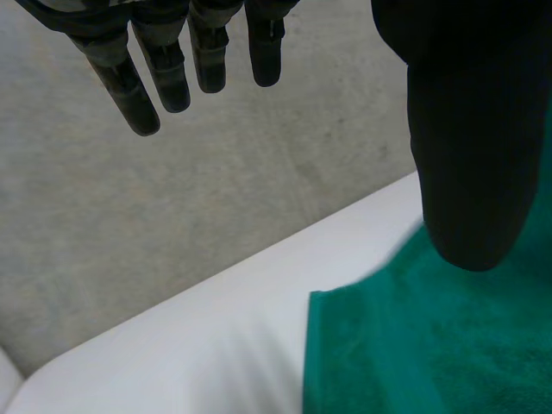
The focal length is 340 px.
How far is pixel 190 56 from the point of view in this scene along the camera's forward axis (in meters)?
0.573

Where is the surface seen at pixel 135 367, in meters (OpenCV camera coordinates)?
(-0.195, 0.219, 0.465)

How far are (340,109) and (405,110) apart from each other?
0.523 ft

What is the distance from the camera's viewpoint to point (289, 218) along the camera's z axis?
676mm

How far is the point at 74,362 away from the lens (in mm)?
532

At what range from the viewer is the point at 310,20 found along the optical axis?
2.075 ft

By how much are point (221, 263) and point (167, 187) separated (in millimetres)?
172

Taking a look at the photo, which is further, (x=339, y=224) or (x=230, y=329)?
(x=339, y=224)

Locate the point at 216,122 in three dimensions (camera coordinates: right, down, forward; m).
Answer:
(-0.107, -0.156, 0.605)

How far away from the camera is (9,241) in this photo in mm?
530

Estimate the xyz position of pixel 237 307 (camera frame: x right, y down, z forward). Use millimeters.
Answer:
(-60, 148, 514)

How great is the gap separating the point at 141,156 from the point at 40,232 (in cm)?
19.9

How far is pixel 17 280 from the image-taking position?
0.541 m

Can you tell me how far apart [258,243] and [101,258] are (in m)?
0.278

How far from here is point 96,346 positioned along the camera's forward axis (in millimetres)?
555

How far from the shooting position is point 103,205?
56.5cm

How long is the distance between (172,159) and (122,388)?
35.5 cm

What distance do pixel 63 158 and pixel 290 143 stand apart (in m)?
0.388

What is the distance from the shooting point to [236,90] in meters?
0.608

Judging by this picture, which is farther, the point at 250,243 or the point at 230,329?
the point at 250,243
